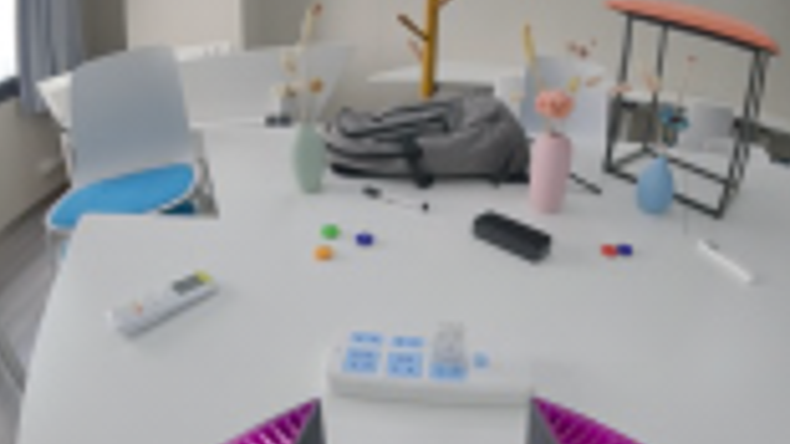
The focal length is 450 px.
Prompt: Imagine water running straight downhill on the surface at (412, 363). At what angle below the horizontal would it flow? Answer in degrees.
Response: 1

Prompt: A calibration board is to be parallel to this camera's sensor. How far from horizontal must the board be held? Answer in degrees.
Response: 63

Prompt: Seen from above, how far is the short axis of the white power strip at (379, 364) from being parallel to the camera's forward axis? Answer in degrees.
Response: 7

